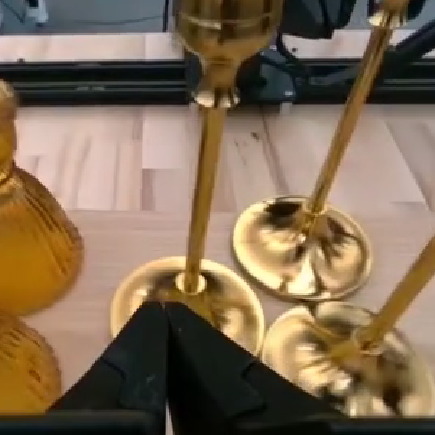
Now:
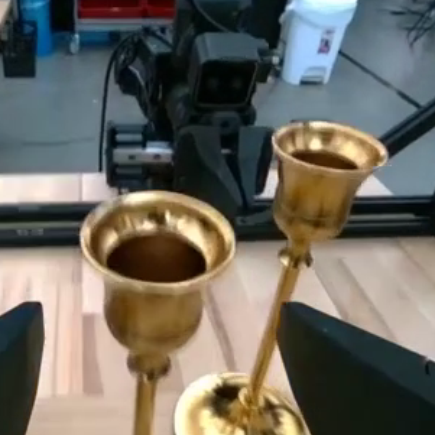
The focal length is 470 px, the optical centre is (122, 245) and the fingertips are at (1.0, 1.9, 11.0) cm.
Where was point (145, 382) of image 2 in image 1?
[211, 107]
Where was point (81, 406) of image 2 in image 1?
[138, 218]
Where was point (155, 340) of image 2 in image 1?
[231, 35]
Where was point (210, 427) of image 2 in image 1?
[269, 240]
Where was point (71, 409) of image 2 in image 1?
[128, 220]
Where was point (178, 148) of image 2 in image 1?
out of view
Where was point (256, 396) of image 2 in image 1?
[320, 205]
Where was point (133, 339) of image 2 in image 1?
[205, 33]
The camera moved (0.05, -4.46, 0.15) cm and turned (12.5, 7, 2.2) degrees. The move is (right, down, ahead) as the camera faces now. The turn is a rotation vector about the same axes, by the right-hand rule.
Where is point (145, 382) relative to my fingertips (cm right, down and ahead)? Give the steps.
Match in image 1: (211, 107)
Lens distortion: small
Without the rotation = (211, 107) rotated by (-12.5, -7, -2.2) degrees = (147, 213)
Parallax in y = 213 − 382 = -169 px
Pixels from centre = 213 − 245 = -32 px
Depth = (focal length × move down − pixels from centre × move ahead) / parallax = (470 × (-4.46) − (-32) × 0.15) / (-169) = (-2096.2 − (-4.8)) / (-169) = -2091.4 / (-169) = 12.4 cm
Right of the camera = (x − centre x) × depth / focal length = (145 − 122) × 12.4 / 470 = 0.6 cm
Down from the camera = (y − centre y) × depth / focal length = (382 − 245) × 12.4 / 470 = 3.6 cm
From the fingertips = (right, down, depth) − fingertips = (0.6, 3.6, 12.4) − (1.0, 1.9, 11.0) = (-0.4, 1.7, 1.4) cm
Would the fingertips close on that exact spot? no
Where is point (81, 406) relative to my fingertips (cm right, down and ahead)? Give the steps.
Match in image 1: (138, 218)
Lens distortion: small
Without the rotation = (138, 218) rotated by (-12.5, -7, -2.2) degrees = (81, 322)
Parallax in y = 322 − 406 = -84 px
Pixels from centre = 322 − 245 = 77 px
Depth = (focal length × move down − pixels from centre × move ahead) / parallax = (470 × (-4.46) − 77 × 0.15) / (-84) = (-2096.2 − 11.55) / (-84) = -2107.75 / (-84) = 25.1 cm
Right of the camera = (x − centre x) × depth / focal length = (81 − 122) × 25.1 / 470 = -2.2 cm
Down from the camera = (y − centre y) × depth / focal length = (406 − 245) × 25.1 / 470 = 8.6 cm
From the fingertips = (right, down, depth) − fingertips = (-2.2, 8.6, 25.1) − (1.0, 1.9, 11.0) = (-3.2, 6.7, 14.1) cm
Would the fingertips close on that exact spot? no
